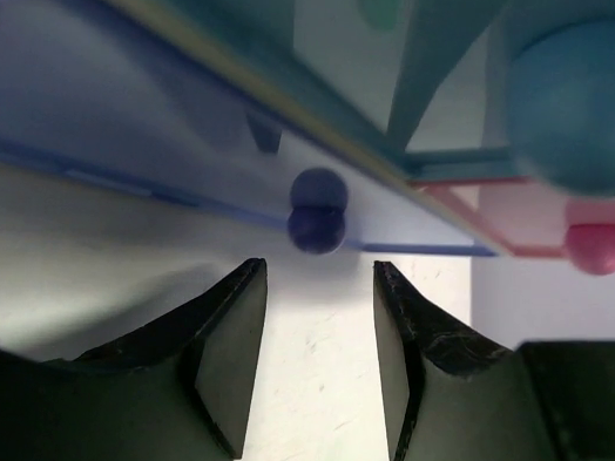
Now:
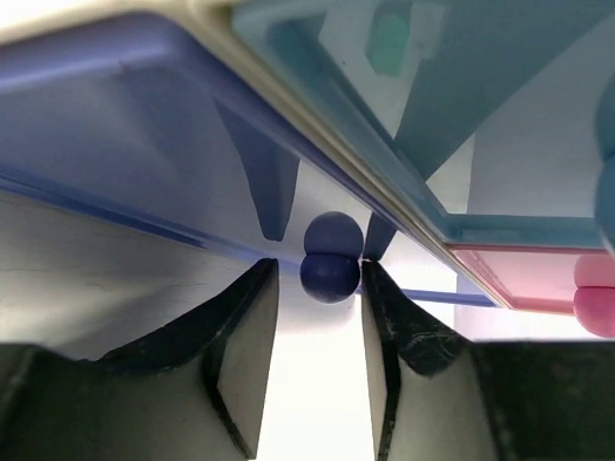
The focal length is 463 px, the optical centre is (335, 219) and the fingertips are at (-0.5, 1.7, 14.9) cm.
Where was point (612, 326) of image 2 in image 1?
[601, 265]
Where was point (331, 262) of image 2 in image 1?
[319, 219]
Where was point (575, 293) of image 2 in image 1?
[566, 234]
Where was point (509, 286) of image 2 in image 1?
[502, 235]
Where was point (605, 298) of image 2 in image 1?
[594, 237]
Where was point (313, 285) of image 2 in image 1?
[304, 242]
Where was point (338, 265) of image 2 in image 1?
[326, 221]
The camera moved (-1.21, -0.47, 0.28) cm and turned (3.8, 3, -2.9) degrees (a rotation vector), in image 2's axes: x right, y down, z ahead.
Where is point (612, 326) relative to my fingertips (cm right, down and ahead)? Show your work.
Match in image 1: (601, 265)
Lens distortion: small
With the camera's turn undone = (601, 265) rotated by (-3.8, -3, 2.9) degrees = (569, 307)
Parallax in x = 569 - 612 = -43 px
Pixels from centre = 569 - 335 = 234 px
Depth = (focal length * move right - pixels from centre * move ahead) / parallax = (463 * (-1.21) - 234 * 0.28) / (-43) = (-560.23 - 65.52) / (-43) = -625.75 / (-43) = 14.6 cm
Right of the camera: about 8.9 cm
Down from the camera: about 3.4 cm
From the fingertips = (right, down, depth) - fingertips = (8.9, 3.4, 14.6) - (-0.5, 1.7, 14.9) = (9.4, 1.7, -0.3) cm
If I closed now, would that point be between the fingertips? no
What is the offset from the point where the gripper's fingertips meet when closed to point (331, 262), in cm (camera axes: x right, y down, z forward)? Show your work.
Match in image 1: (319, 219)
Lens distortion: small
With the camera's turn undone = (319, 219) rotated by (-3.8, -3, 2.9) degrees = (294, 248)
Parallax in x = 294 - 331 = -37 px
Pixels from centre = 294 - 335 = -41 px
Depth = (focal length * move right - pixels from centre * move ahead) / parallax = (463 * (-1.21) - (-41) * 0.28) / (-37) = (-560.23 - (-11.48)) / (-37) = -548.75 / (-37) = 14.8 cm
Right of the camera = (x - centre x) * depth / focal length = (331 - 335) * 14.8 / 463 = -0.1 cm
Down from the camera = (y - centre y) * depth / focal length = (262 - 219) * 14.8 / 463 = 1.4 cm
From the fingertips = (right, down, depth) - fingertips = (-0.1, 1.4, 14.8) - (-0.5, 1.7, 14.9) = (0.4, -0.3, -0.1) cm
If I closed now, would that point be between the fingertips? yes
